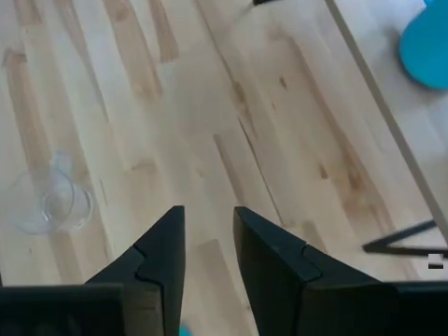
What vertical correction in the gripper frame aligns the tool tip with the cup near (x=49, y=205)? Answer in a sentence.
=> The TCP, moving up or down in gripper coordinates to center on the cup near (x=49, y=205), needs to go 135 mm down.
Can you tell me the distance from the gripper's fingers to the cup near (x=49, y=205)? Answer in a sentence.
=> The cup near (x=49, y=205) is located 355 mm from the end effector's fingertips.
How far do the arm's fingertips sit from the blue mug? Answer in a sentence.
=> The straight-line distance between the gripper tips and the blue mug is 269 mm.
